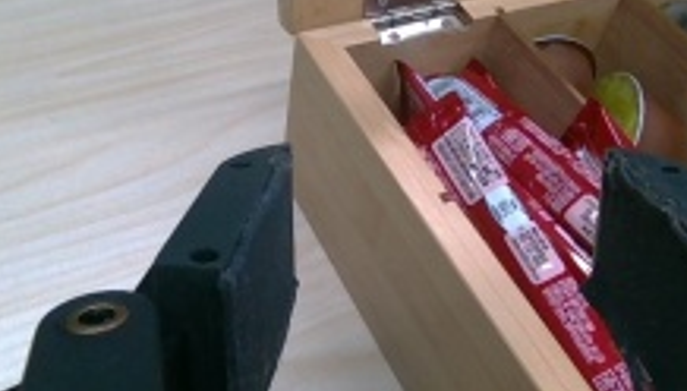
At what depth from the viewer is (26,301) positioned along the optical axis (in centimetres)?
23.8

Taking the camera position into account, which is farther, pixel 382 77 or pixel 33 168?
pixel 33 168

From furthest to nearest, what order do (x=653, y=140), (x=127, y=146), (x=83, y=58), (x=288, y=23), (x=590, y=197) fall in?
(x=83, y=58) → (x=127, y=146) → (x=653, y=140) → (x=288, y=23) → (x=590, y=197)

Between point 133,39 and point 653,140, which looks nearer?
point 653,140

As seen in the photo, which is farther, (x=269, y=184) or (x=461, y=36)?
(x=461, y=36)

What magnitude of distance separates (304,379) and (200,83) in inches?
5.81

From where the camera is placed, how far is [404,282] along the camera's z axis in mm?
208

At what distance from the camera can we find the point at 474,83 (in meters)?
0.246

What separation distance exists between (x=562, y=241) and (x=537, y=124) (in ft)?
0.172

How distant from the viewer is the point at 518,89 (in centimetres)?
24.8

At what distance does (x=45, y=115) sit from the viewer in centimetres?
29.0

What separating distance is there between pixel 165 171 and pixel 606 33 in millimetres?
195

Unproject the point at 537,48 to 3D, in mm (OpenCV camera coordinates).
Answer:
(77, -58, 265)

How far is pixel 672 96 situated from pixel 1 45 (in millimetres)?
290

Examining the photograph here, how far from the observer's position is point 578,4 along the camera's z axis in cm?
26.9

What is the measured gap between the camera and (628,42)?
0.280 metres

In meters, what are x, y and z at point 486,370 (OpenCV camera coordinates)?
(0.037, 0.045, 0.177)

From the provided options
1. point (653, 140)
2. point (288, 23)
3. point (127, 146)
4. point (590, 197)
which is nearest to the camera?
point (590, 197)

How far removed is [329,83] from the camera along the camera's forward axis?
0.216 metres

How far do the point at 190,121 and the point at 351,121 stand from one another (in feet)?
0.367

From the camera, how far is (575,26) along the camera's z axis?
276 mm

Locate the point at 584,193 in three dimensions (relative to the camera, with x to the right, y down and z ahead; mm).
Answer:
(72, 0, 199)

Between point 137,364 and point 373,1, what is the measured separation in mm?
197
